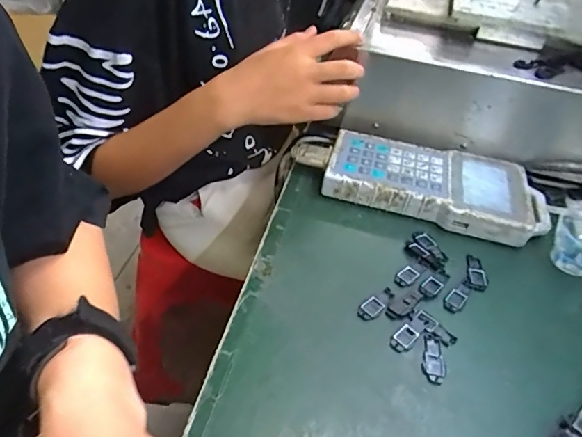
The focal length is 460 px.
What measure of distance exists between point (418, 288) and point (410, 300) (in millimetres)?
16

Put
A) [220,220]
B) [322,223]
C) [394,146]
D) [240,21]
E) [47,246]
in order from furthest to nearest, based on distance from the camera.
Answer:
[220,220] → [240,21] → [394,146] → [322,223] → [47,246]

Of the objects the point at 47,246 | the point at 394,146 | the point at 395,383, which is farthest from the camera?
the point at 394,146

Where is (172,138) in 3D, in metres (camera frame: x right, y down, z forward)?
(-0.135, -0.090, 0.515)

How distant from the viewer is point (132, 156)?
1.800 ft

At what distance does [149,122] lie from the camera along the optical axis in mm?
517

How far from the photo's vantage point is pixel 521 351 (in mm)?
364

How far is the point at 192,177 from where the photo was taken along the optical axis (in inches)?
26.28

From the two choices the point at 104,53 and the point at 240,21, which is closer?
the point at 104,53

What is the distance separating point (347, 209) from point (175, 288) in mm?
388

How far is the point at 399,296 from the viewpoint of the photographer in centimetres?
39.5

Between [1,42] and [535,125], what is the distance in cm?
47.6

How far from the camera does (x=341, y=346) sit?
0.356 m

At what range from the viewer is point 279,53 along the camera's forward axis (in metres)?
0.466

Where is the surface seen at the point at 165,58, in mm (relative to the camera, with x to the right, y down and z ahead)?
(-144, -183, 521)

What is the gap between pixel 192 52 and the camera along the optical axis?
55.2cm

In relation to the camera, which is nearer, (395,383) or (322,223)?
(395,383)

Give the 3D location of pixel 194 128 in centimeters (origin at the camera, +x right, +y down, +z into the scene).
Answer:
(-10.6, -9.8, 49.5)

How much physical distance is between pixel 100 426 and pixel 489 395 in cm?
27.0

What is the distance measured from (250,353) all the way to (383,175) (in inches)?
9.14

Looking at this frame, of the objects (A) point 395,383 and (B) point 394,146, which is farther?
(B) point 394,146

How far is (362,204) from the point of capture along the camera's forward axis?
0.474 meters

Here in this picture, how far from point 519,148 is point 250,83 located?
0.301m
